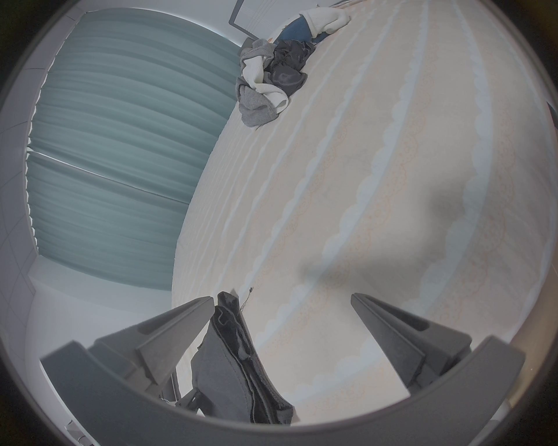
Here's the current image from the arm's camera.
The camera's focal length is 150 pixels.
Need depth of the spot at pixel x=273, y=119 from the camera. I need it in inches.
approx. 11.5 inches
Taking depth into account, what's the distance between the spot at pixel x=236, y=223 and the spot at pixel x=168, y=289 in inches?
approx. 104.4 inches
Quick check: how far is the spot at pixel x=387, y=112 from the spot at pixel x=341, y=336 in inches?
approx. 7.9 inches
